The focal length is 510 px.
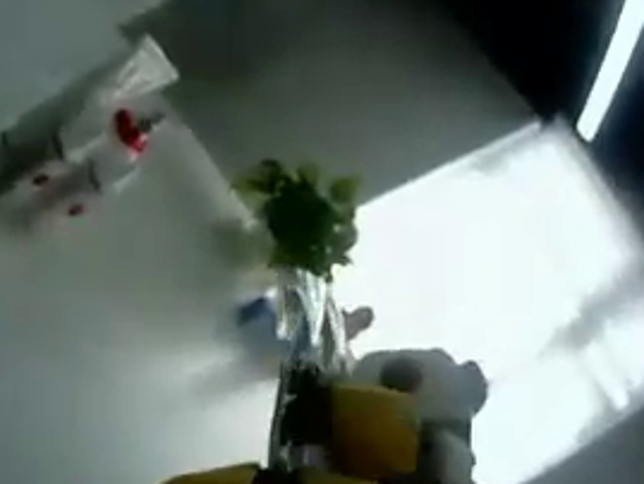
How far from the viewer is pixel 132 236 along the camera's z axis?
661 mm

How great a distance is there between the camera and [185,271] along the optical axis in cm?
82.9

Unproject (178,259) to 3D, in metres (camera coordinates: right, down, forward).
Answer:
(-0.240, 0.031, 0.827)

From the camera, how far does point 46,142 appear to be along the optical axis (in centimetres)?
35.3

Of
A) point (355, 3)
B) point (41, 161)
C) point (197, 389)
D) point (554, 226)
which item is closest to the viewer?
point (41, 161)

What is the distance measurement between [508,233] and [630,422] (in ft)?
4.281

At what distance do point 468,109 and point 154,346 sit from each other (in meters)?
2.765

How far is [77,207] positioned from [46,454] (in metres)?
0.211

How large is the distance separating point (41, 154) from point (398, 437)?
0.343m

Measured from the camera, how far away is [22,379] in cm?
30.5

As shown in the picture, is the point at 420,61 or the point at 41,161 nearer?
the point at 41,161

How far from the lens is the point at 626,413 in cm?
233.0

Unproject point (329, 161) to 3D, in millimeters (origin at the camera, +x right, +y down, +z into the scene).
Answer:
(44, -462, 2912)

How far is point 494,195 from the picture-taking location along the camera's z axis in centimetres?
275.6

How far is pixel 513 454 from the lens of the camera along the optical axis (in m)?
2.334

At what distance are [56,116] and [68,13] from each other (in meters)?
0.601

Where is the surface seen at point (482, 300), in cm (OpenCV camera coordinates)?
(85.5, 31.1, 259.3)

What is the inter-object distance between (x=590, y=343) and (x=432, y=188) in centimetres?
125.5

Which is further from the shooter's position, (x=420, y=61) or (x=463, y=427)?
(x=420, y=61)

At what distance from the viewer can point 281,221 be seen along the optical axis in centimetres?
129.4

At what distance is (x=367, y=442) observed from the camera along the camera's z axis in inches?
5.58

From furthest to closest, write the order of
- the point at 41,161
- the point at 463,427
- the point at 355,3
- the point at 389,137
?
the point at 355,3, the point at 389,137, the point at 41,161, the point at 463,427

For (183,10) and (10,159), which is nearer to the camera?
(10,159)
